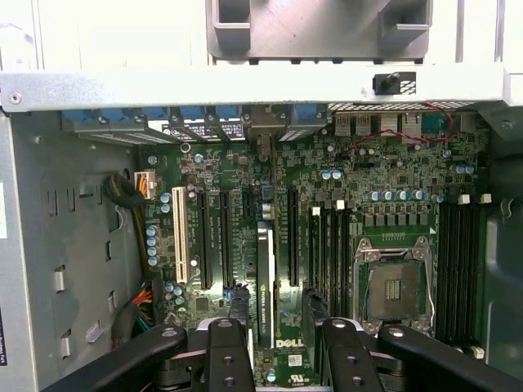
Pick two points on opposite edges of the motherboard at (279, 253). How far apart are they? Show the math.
Real size ≈ 29.9 cm
Edges: (150, 269), (467, 231)
Size in the image = √((467 - 150)² + (269 - 231)²) = 319 px
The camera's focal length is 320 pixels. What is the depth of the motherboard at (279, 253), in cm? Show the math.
Distance from the camera = focal length × real size / size in the image = 320 × 29.9 / 319 = 30.0 cm
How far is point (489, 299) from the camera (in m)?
0.305
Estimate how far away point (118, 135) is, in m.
0.202
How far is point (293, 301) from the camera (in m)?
0.306
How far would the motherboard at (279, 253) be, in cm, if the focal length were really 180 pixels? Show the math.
Distance from the camera = focal length × real size / size in the image = 180 × 29.9 / 319 = 16.9 cm
